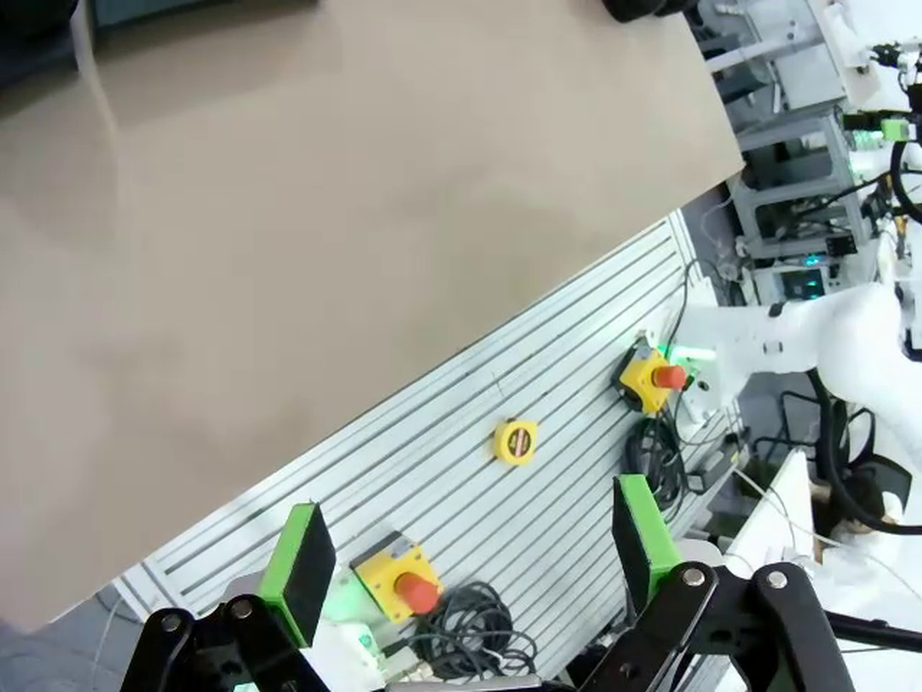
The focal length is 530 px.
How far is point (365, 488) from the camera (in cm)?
59.7
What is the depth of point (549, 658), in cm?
76.1
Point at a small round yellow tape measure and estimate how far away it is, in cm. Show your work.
Pixel: (516, 436)
Opposite edges: (515, 420), (515, 464)
Span in the image = 464 - 420 = 44 px
Real span ≈ 6.0 cm
Depth = focal length · real span / span in the image = 530 · 6.0 / 44 = 72.3 cm
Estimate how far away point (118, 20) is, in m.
0.26
